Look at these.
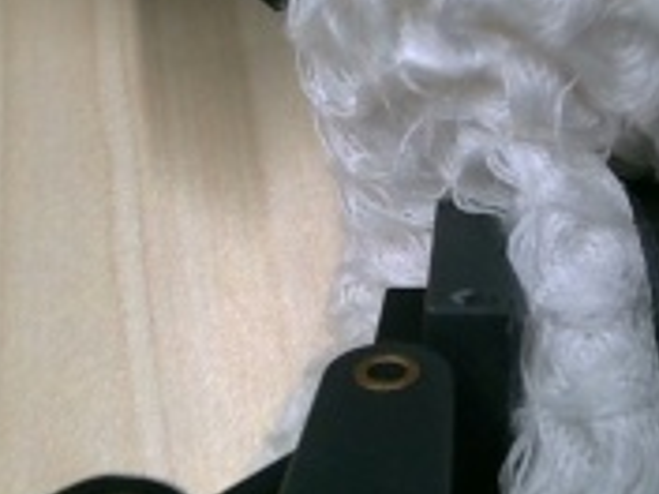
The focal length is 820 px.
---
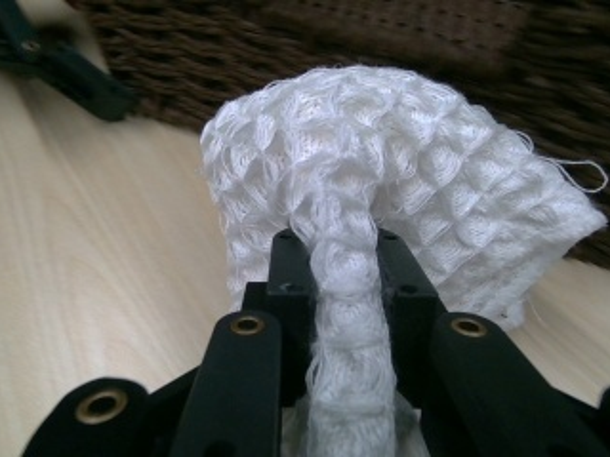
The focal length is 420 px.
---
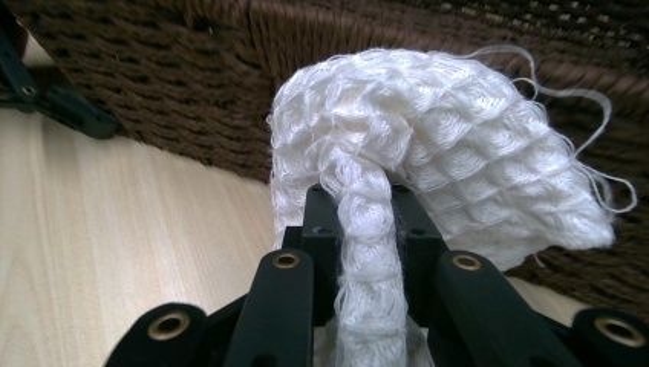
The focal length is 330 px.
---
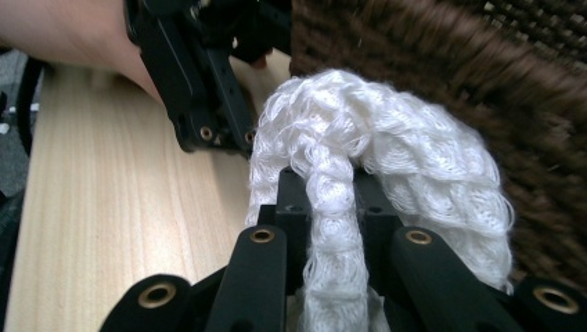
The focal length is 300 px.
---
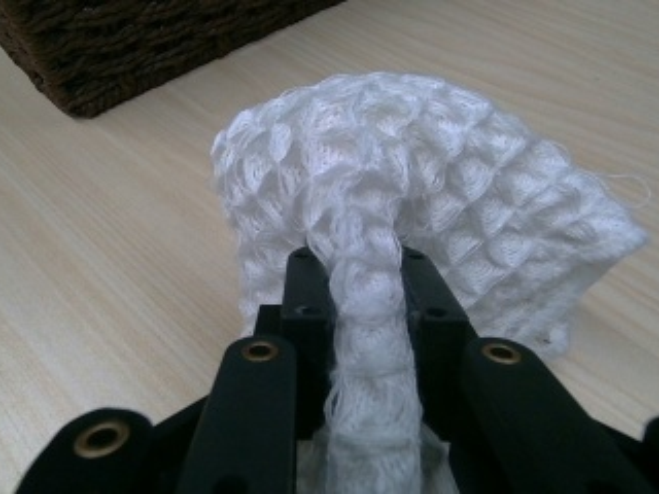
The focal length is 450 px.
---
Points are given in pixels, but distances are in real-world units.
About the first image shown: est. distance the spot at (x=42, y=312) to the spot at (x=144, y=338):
1.8 centimeters
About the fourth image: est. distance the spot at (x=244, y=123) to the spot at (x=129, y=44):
6.9 centimeters
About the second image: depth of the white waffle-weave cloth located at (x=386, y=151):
10.1 centimeters
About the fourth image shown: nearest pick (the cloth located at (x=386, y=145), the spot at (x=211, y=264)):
The cloth located at (x=386, y=145)
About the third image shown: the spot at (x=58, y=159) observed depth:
22.6 centimeters
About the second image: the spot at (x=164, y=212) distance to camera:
18.7 centimeters
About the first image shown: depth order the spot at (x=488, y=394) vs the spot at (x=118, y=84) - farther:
The spot at (x=118, y=84)
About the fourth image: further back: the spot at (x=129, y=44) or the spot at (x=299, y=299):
The spot at (x=129, y=44)
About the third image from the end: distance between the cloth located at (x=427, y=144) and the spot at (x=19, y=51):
25.6 centimeters
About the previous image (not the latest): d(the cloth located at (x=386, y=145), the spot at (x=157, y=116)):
17.5 centimeters
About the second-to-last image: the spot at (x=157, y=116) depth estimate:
21.0 centimeters
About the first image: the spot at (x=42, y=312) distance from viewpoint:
14.6 centimeters
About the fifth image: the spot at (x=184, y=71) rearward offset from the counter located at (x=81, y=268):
6.6 centimeters
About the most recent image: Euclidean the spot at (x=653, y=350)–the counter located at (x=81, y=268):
21.3 centimeters
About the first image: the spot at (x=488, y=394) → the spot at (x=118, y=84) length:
11.0 centimeters
